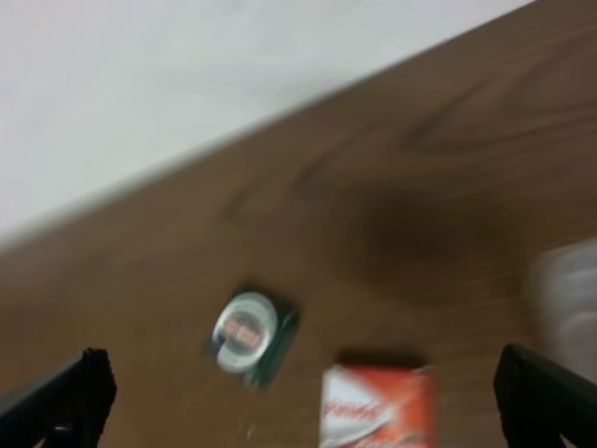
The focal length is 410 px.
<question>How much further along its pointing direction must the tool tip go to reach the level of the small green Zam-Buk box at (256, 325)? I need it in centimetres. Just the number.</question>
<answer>19.8</answer>
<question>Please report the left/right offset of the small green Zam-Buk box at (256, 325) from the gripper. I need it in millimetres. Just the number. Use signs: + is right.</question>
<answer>-31</answer>
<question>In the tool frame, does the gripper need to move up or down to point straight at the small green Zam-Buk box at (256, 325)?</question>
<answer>down</answer>
